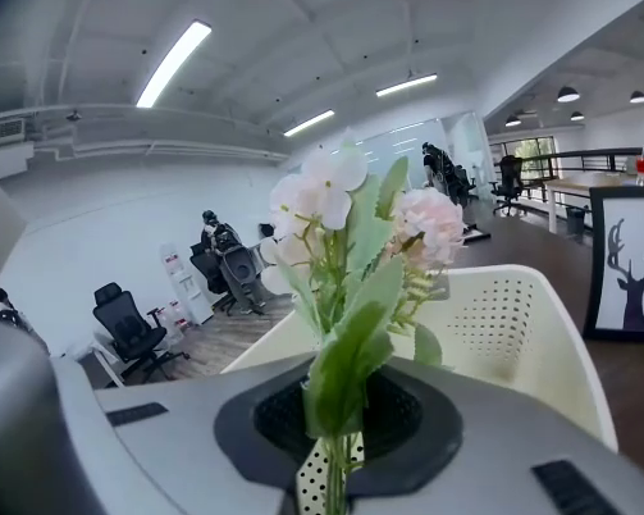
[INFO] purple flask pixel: not in the image
